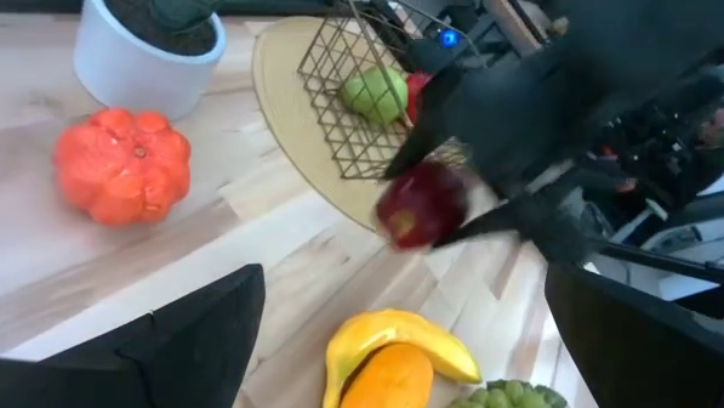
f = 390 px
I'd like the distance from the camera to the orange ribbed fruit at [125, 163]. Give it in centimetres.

24.1 cm

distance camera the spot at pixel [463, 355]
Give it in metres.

0.385 m

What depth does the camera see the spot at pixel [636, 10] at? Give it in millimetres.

143 mm

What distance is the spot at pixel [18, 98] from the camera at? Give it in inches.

10.9 in

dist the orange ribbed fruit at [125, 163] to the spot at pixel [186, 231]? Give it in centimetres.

7.9 cm

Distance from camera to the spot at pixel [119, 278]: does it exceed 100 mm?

yes

